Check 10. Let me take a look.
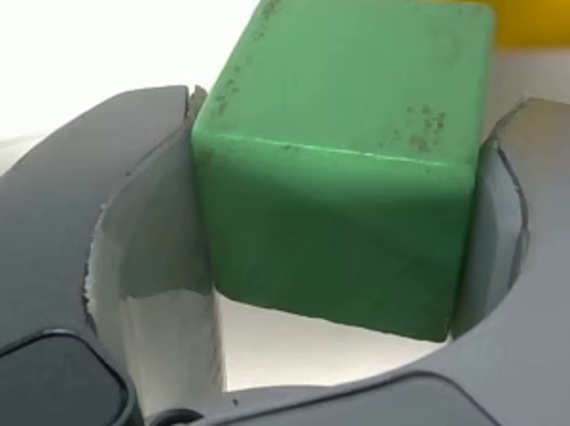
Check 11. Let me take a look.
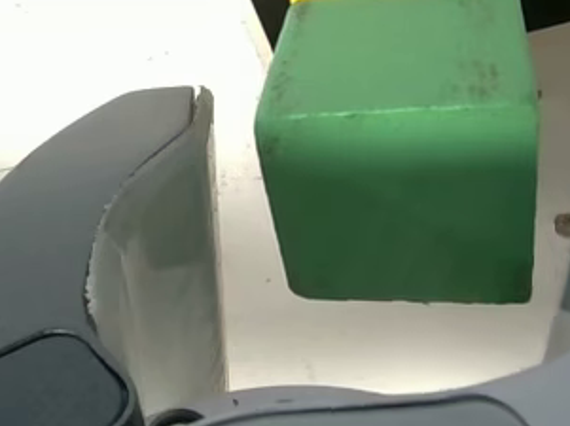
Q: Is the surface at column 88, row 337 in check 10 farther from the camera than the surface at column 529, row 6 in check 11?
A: No.
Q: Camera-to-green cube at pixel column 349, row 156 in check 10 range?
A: Around 3.9 in.
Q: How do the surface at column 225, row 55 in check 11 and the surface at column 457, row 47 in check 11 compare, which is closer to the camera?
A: The surface at column 457, row 47 in check 11.
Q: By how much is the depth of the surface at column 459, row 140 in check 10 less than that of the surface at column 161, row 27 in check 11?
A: 5.4 in.
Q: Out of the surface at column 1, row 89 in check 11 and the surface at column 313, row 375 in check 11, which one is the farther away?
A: The surface at column 313, row 375 in check 11.
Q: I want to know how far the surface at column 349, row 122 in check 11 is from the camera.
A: Around 4.1 in.
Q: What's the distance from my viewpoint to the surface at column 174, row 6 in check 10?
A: Around 10.3 in.
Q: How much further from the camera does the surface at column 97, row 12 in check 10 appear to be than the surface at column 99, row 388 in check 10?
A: Around 7.8 in.
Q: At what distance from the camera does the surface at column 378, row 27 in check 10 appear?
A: Around 4.7 in.
